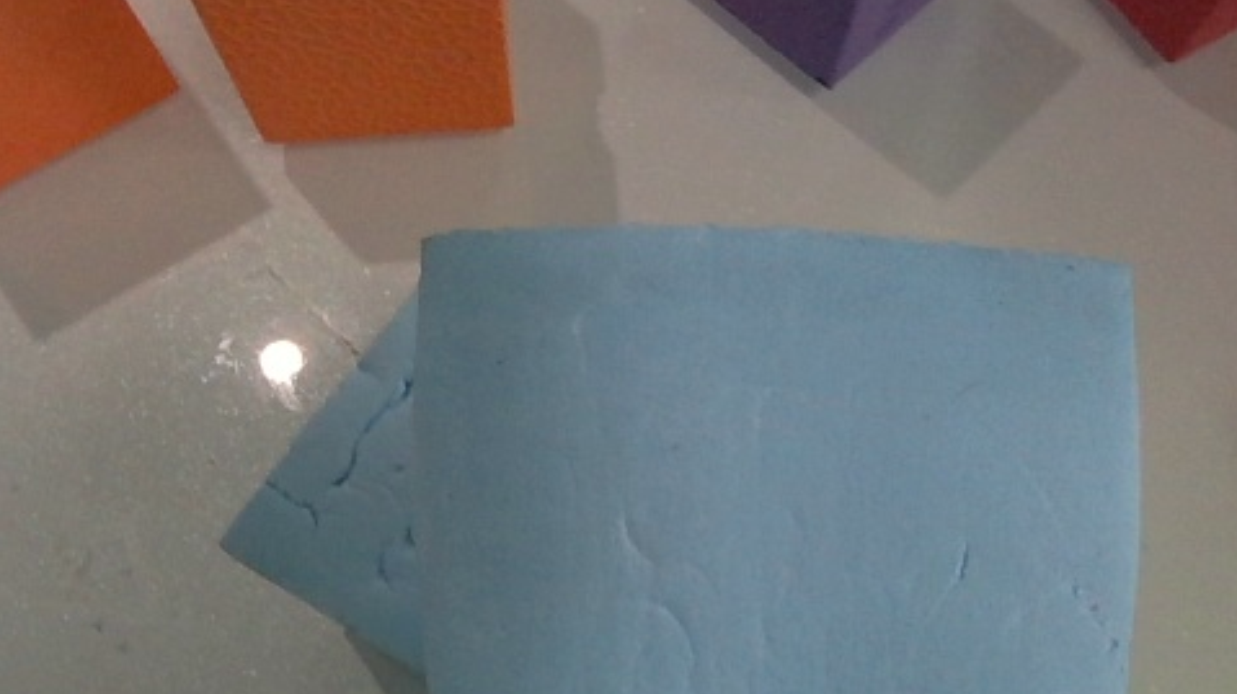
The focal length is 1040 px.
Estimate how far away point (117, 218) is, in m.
0.236
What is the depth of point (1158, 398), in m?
0.228
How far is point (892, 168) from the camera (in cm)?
24.5
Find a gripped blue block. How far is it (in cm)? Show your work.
Position in the image: (781, 499)
Endpoints: (424, 637), (1129, 637)
Span in the image = 1129 - 424 = 705 px
Real span ≈ 4.8 cm
Depth = focal length · real span / span in the image = 1040 · 4.8 / 705 = 7.1 cm
